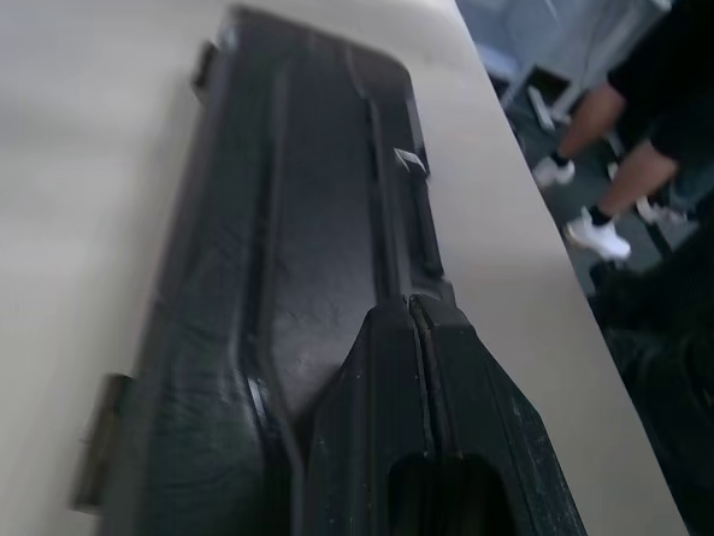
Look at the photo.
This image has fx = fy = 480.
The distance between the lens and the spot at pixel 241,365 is 98 mm.
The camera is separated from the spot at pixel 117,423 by 96 mm.
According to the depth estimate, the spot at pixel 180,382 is 92 mm from the camera.
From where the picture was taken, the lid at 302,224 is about 126 mm away.
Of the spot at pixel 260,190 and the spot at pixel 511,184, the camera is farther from the spot at pixel 511,184.
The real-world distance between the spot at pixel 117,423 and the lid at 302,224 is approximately 63 mm.
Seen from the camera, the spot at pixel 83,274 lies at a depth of 129 mm.
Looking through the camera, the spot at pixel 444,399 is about 61 mm away.
